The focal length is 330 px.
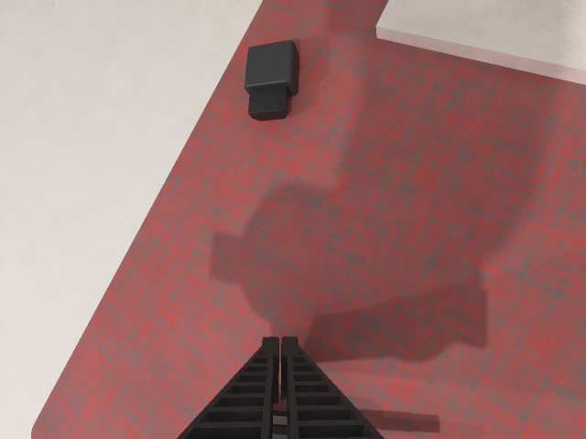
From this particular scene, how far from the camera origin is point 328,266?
0.157 m

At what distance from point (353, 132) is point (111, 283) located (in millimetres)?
158

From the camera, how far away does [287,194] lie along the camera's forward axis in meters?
0.170

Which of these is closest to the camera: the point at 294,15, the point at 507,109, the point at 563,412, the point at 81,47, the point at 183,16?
the point at 563,412

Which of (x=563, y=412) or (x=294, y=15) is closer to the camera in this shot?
(x=563, y=412)

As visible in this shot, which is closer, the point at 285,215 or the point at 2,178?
the point at 285,215

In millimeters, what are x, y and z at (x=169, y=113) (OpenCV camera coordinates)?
(-75, -64, 204)

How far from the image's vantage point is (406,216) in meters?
0.151

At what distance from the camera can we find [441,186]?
149 millimetres

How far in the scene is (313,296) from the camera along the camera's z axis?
6.15 inches

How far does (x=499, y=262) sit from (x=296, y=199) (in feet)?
0.304

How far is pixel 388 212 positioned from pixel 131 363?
15.3 cm

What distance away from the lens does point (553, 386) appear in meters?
0.124

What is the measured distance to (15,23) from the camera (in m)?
0.269

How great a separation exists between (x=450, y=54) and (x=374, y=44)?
3.7 centimetres

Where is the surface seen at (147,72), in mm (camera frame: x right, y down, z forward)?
(-94, -95, 216)

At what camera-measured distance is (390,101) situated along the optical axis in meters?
0.164

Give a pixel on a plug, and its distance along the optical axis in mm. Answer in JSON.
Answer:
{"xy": [271, 79], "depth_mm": 169}
